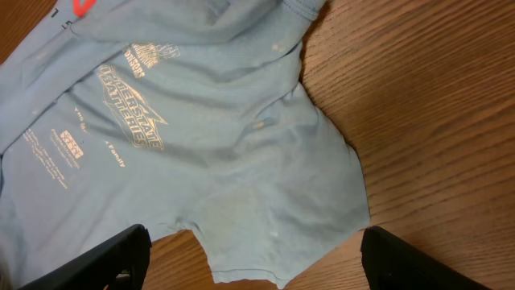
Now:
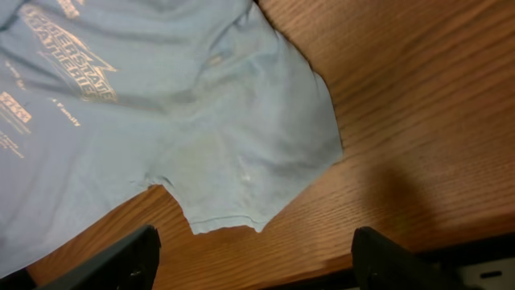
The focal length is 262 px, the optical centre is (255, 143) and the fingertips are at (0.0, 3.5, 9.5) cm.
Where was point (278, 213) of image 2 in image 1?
[302, 272]
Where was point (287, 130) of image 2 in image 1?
[318, 193]
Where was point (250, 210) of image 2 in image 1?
[274, 266]
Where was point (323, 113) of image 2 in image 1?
[353, 181]
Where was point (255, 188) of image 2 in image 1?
[281, 244]
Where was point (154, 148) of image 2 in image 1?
[189, 196]
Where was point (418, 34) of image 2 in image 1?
[446, 121]
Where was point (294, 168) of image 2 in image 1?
[322, 230]
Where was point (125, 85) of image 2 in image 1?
[173, 137]
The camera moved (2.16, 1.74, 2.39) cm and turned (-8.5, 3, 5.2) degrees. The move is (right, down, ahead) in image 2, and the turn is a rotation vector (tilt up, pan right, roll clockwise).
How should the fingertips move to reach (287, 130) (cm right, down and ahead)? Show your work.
Match in image 1: (318, 193)
Lens distortion: small
Corrected for the turn = (318, 193) rotated by (8.5, -3, -5.2) degrees = (305, 148)
Parallax in x = 305 − 287 = 18 px
Pixels from centre = 305 − 255 = 50 px
Depth = (focal length × move right − pixels from centre × move ahead) ÷ parallax = (262 × 2.16 − 50 × 2.39) ÷ 18 = (565.92 − 119.5) ÷ 18 = 446.42 ÷ 18 = 24.8 cm
Right of the camera = (x − centre x) × depth ÷ focal length = (287 − 255) × 24.8 ÷ 262 = 3.0 cm
Down from the camera = (y − centre y) × depth ÷ focal length = (130 − 143) × 24.8 ÷ 262 = -1.2 cm
From the fingertips = (right, down, depth) − fingertips = (3.0, -1.2, 24.8) − (0.0, 3.5, 9.5) = (3.0, -4.7, 15.3) cm
Would the fingertips close on that exact spot? no
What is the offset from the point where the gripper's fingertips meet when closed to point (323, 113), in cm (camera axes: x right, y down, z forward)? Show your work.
Match in image 1: (353, 181)
Lens distortion: small
Corrected for the turn = (353, 181) rotated by (8.5, -3, -5.2) degrees = (338, 133)
Parallax in y = 133 − 113 = 20 px
Pixels from centre = 133 − 143 = -10 px
Depth = (focal length × move down − pixels from centre × move ahead) ÷ parallax = (262 × 1.74 − (-10) × 2.39) ÷ 20 = (455.88 − (-23.9)) ÷ 20 = 479.78 ÷ 20 = 24.0 cm
Right of the camera = (x − centre x) × depth ÷ focal length = (323 − 255) × 24.0 ÷ 262 = 6.2 cm
Down from the camera = (y − centre y) × depth ÷ focal length = (113 − 143) × 24.0 ÷ 262 = -2.7 cm
From the fingertips = (right, down, depth) − fingertips = (6.2, -2.7, 24.0) − (0.0, 3.5, 9.5) = (6.2, -6.2, 14.5) cm
Would the fingertips close on that exact spot? no
